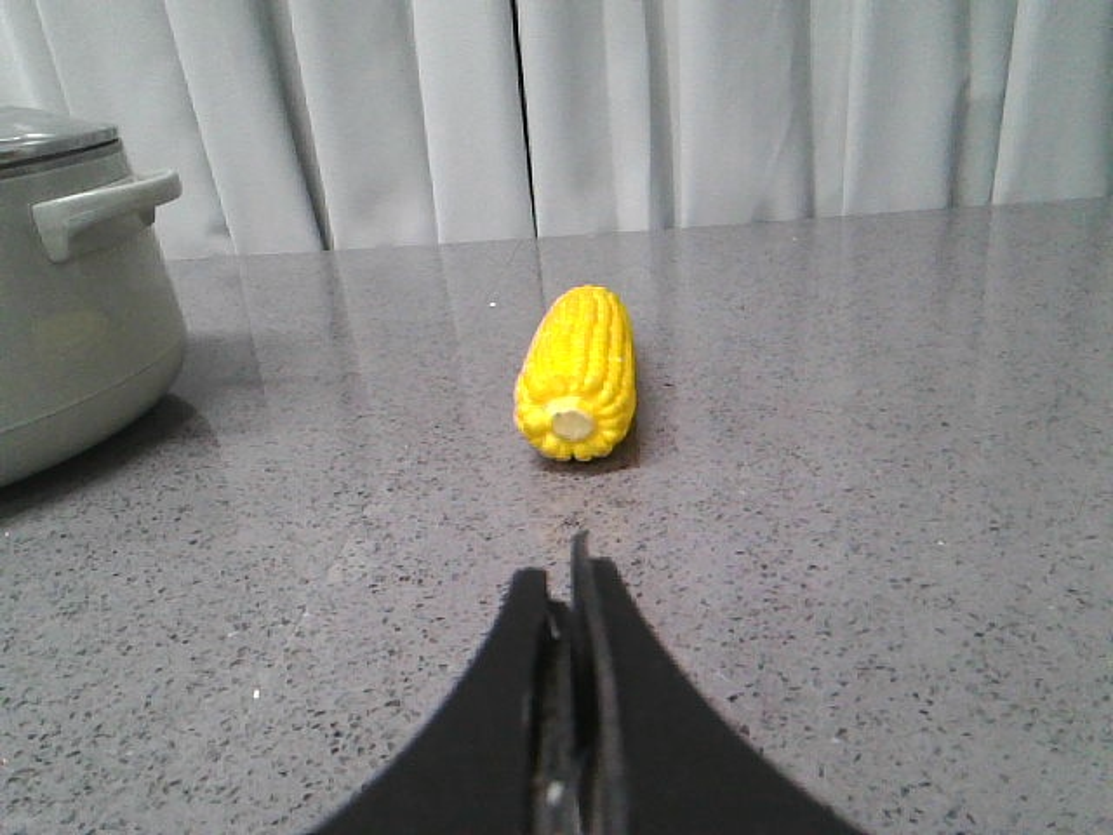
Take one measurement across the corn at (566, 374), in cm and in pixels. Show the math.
Actual size ≈ 5.0 cm
Endpoints: (519, 374), (635, 374)
Apparent size = 635 - 519 = 116 px
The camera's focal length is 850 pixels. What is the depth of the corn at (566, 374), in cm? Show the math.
Depth = focal length * actual size / apparent size = 850 * 5.0 / 116 = 36.6 cm
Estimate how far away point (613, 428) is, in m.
0.346
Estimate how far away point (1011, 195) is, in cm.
72.6
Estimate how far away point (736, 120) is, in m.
0.719
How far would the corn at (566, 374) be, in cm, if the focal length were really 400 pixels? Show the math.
Depth = focal length * actual size / apparent size = 400 * 5.0 / 116 = 17.2 cm
